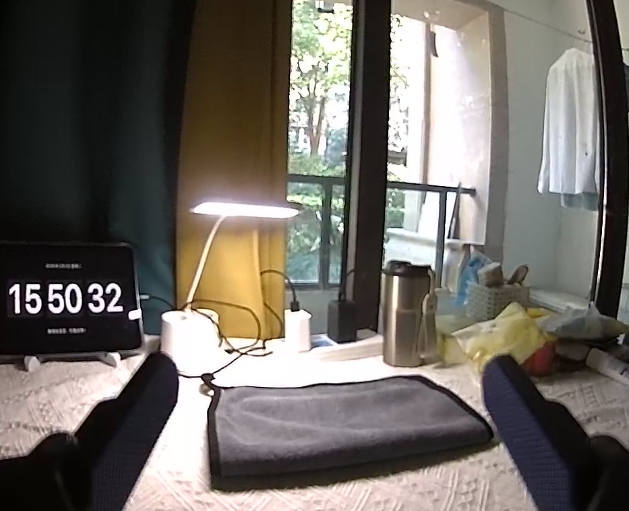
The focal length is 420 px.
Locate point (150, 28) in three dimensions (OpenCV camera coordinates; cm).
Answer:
(-26.9, -36.5, 55.8)

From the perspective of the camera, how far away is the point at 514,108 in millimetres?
2301

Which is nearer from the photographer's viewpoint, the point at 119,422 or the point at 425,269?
the point at 119,422

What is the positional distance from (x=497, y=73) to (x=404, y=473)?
2563mm

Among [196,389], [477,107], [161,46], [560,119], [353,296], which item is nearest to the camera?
[196,389]

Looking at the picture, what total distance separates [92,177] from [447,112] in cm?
218.0

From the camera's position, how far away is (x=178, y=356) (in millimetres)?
595

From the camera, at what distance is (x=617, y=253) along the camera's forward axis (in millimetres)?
1036

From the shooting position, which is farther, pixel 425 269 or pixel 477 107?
pixel 477 107

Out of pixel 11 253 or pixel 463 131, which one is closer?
pixel 11 253

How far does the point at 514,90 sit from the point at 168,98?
2332 mm

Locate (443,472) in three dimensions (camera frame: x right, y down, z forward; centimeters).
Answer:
(12.6, 21.4, 35.3)

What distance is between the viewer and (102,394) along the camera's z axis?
0.465 meters

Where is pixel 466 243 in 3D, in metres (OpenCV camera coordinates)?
(0.955, -0.077, 2.475)

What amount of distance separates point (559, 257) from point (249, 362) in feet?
8.299

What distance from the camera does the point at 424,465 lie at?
367 millimetres

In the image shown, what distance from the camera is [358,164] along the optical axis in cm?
82.1

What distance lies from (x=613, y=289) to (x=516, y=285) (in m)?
0.664

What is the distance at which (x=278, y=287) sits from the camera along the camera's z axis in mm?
696

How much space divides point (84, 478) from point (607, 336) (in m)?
0.769

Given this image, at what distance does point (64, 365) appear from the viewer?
520mm

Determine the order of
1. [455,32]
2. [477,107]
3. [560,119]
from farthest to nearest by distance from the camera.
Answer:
[477,107]
[455,32]
[560,119]

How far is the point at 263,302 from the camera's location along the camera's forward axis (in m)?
0.688
